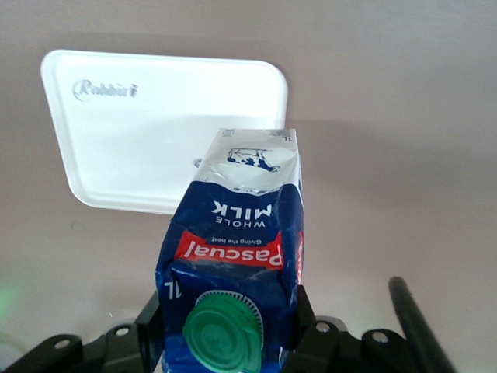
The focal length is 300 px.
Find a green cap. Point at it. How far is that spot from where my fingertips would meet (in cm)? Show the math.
Where the fingertips would meet: at (230, 297), depth ≈ 16.4 cm
Green cap: at (221, 329), depth ≈ 11.7 cm
Forward = object depth - fingertip depth = 11.7 - 16.4 = -4.7 cm
Right of the fingertips ≈ 0.0 cm
Down from the fingertips ≈ -0.4 cm
Straight-line distance = √(forward² + right² + down²) = √((-4.7)² + 0.0² + (-0.4)²) = 4.7 cm
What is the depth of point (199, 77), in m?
0.364
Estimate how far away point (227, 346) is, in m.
0.119
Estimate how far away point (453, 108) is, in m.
0.362
